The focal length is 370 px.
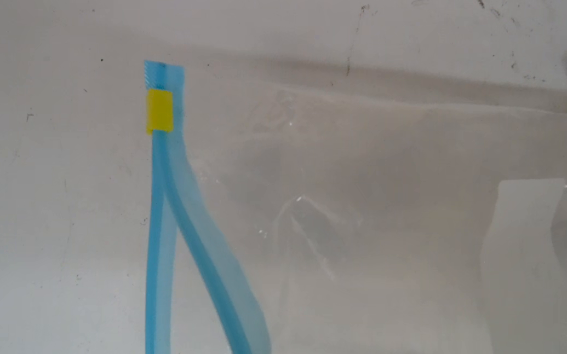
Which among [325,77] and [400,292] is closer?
[400,292]

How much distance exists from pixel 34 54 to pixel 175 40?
10.0 centimetres

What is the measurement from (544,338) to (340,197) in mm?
164

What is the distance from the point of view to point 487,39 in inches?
12.36

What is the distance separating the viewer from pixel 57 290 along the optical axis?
221 millimetres

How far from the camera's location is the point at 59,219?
23.3 centimetres

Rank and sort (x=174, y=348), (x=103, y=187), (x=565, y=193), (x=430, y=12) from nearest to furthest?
(x=174, y=348)
(x=103, y=187)
(x=565, y=193)
(x=430, y=12)

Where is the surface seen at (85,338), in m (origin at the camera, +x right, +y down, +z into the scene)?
(-0.126, 0.096, 0.216)

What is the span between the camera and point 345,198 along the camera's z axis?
0.860 ft

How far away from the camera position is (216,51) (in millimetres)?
281

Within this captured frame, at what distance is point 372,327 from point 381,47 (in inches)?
7.66

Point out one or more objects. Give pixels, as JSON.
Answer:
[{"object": "clear zip-top bag", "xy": [374, 273]}, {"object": "blue zipper", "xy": [158, 273]}, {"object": "yellow slider", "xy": [159, 110]}]

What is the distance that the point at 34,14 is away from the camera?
0.888 feet

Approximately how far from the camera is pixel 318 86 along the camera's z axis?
0.284 m

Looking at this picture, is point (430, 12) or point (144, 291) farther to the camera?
point (430, 12)

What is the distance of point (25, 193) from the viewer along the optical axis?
0.235m

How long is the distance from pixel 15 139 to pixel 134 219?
0.322ft

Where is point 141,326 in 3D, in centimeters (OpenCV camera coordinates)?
(-9.1, 9.0, 22.2)
